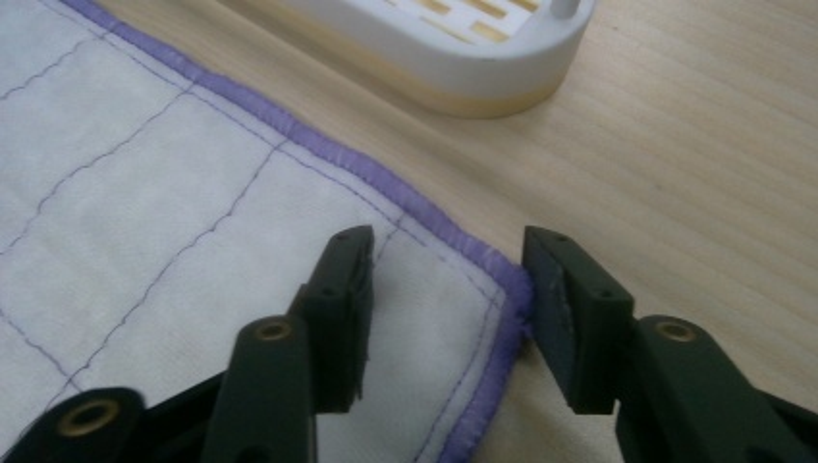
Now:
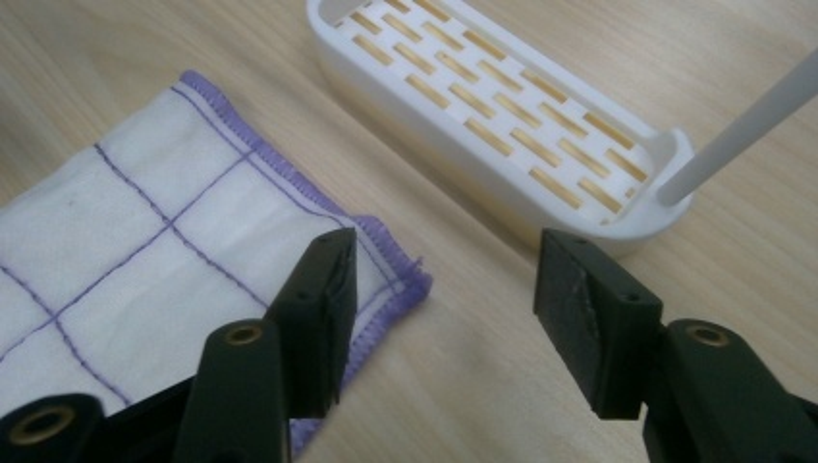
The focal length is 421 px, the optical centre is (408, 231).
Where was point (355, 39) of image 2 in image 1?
out of view
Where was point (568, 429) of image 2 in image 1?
[476, 291]
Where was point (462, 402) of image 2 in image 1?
hidden
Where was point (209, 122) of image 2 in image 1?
[64, 27]
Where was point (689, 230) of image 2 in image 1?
[610, 72]
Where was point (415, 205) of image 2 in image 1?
[296, 82]
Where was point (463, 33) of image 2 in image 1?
out of view
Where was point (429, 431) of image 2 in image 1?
hidden
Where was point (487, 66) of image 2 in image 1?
out of view
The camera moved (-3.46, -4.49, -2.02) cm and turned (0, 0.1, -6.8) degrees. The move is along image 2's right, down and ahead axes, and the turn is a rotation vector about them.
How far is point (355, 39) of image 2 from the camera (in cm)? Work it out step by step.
Match in image 1: out of view, so can't triangulate
Depth by eye ≈ 17.8 cm
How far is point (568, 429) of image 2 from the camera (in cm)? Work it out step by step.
Match in image 1: (476, 291)
Lens distortion: small
Without the rotation = (476, 291) rotated by (0, -0.1, 6.8) degrees = (468, 299)
Parallax in y = 299 - 429 = -130 px
Pixels from centre = 299 - 231 = 68 px
Depth = (focal length × move down - pixels from centre × move ahead) / parallax = (421 × (-4.49) - 68 × (-2.02)) / (-130) = (-1890.29 - (-137.36)) / (-130) = -1752.93 / (-130) = 13.5 cm
